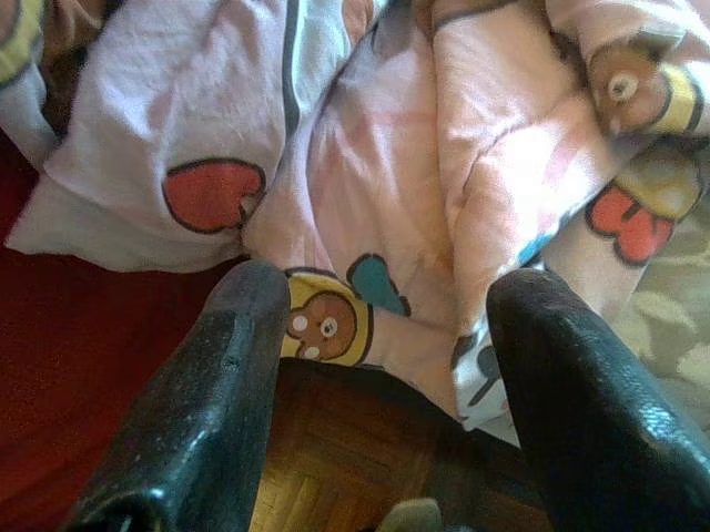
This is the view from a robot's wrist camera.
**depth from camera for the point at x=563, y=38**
about 256mm

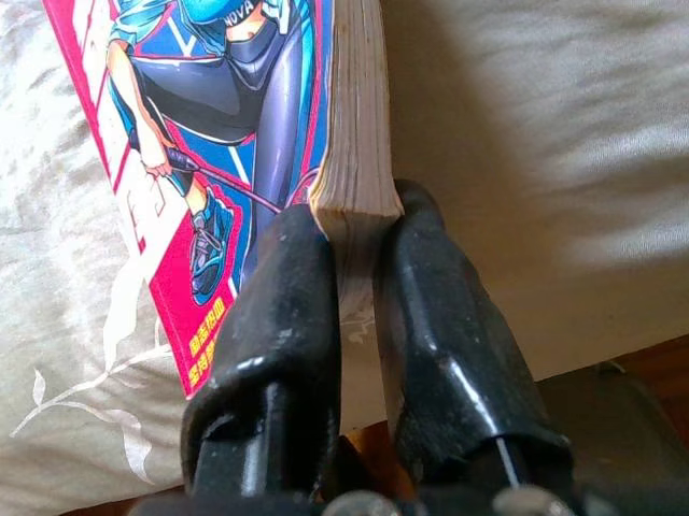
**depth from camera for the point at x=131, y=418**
about 208mm

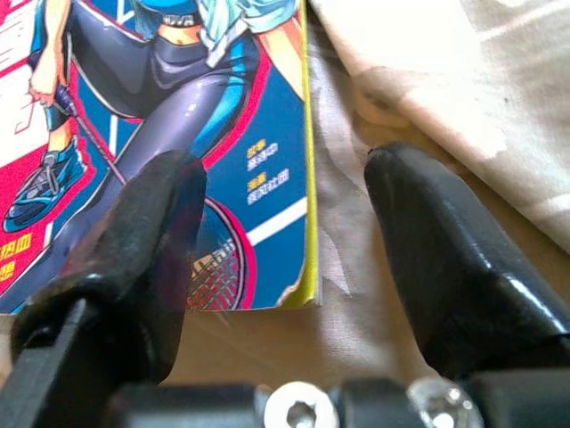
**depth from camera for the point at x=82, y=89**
about 139mm

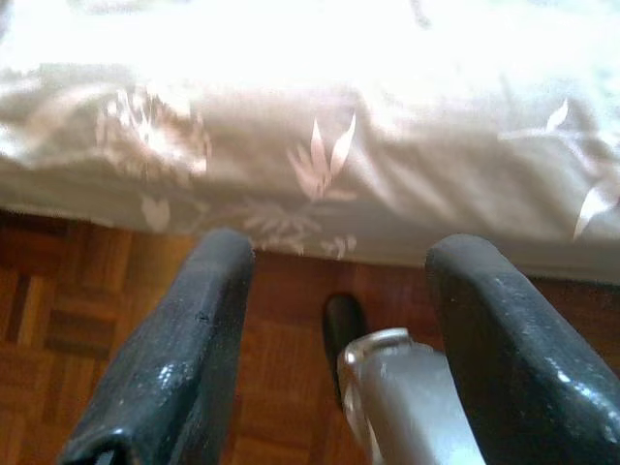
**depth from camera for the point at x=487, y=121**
about 250mm

